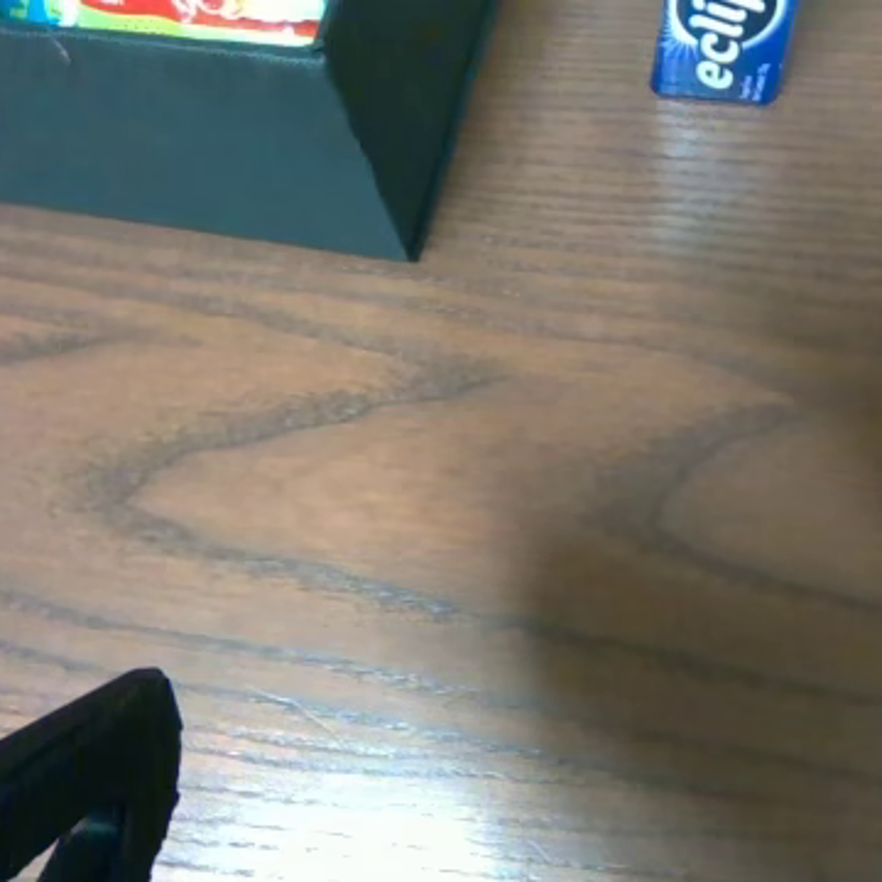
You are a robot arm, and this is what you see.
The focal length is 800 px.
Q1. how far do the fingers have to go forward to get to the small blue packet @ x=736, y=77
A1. About 18cm.

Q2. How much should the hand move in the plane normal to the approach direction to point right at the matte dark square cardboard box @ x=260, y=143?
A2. Left by 7cm, up by 6cm.

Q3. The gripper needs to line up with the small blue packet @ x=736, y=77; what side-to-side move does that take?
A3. Right by 5cm.

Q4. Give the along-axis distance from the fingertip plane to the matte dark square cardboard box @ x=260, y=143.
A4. About 13cm.

